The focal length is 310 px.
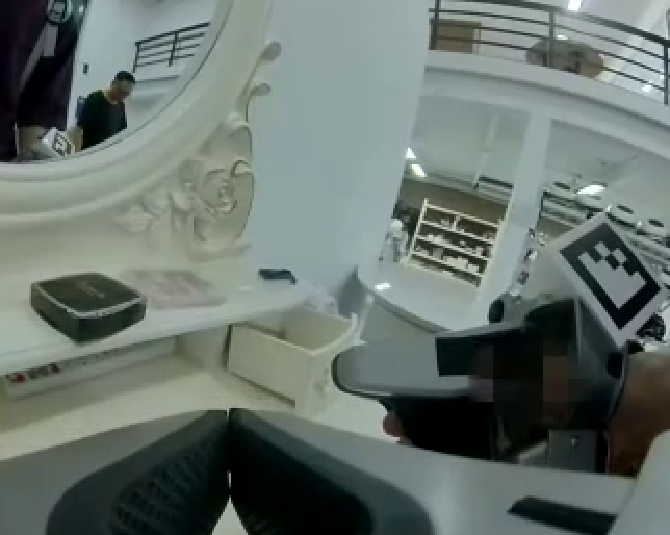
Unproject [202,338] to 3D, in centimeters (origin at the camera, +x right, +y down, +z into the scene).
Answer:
(-14.2, 8.1, 32.4)

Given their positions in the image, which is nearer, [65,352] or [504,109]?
[65,352]

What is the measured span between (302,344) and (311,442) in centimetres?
38.3

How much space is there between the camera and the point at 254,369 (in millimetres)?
328

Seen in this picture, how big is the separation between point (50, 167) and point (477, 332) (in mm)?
318

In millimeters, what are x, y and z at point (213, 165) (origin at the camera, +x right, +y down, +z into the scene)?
(-144, -128, 357)

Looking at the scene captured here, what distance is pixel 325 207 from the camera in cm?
84.3

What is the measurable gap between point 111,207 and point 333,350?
0.267 m

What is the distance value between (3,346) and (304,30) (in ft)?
2.000

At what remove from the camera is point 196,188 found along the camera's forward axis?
34.5cm

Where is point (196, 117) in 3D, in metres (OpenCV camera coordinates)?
(-0.142, -0.167, 0.300)

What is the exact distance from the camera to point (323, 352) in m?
0.307

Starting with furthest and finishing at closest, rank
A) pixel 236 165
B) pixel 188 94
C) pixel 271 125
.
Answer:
1. pixel 271 125
2. pixel 236 165
3. pixel 188 94

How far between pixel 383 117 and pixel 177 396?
3.702 ft

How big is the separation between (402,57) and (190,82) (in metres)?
1.134

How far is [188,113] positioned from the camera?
0.289 metres

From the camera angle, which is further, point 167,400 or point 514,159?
point 514,159

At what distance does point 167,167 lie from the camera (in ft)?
0.935

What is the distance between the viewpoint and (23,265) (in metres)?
0.179

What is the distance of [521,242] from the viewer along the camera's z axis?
3241 mm

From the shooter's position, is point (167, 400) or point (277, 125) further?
point (277, 125)

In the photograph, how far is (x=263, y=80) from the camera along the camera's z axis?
15.20 inches

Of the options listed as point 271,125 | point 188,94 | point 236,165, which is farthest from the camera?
point 271,125
